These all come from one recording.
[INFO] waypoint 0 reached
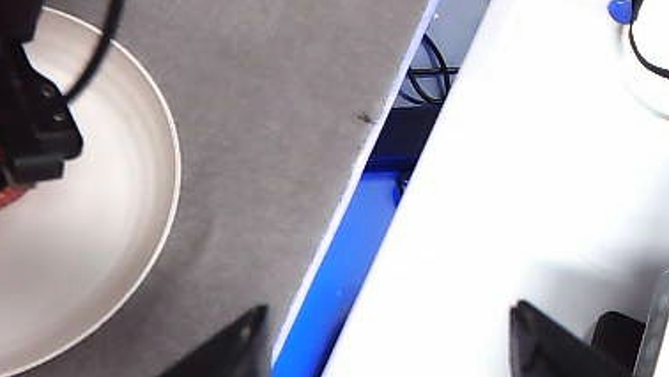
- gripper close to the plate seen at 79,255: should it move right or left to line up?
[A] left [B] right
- A
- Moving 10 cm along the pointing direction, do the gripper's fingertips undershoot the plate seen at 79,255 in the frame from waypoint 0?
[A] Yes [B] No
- A
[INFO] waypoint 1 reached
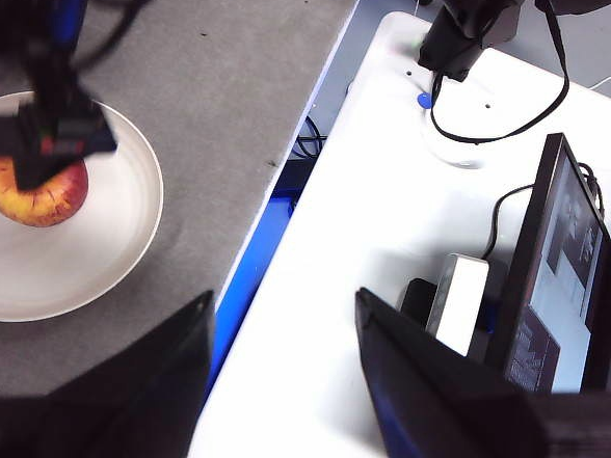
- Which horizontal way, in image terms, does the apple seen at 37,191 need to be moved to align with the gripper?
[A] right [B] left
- A
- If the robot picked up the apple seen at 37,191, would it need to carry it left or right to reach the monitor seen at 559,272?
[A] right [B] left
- A
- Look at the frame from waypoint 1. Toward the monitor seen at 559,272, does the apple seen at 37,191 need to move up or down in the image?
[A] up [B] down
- B
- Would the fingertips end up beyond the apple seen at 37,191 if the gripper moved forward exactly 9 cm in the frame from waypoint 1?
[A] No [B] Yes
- A
